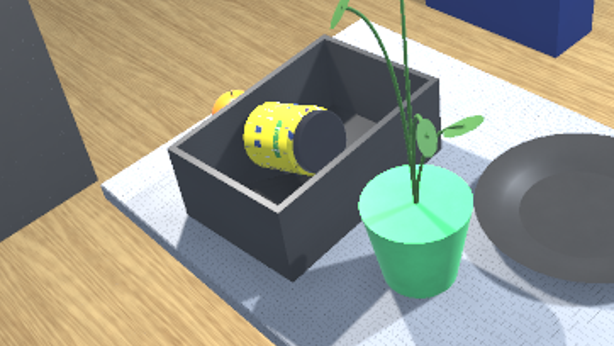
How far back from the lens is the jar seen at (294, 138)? Roughly 108.4 centimeters.
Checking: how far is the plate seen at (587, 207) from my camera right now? The depth is 108.5 centimeters.
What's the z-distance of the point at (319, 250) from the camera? Looks like 107.5 centimeters.
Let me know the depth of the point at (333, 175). Depth: 103.2 centimeters.
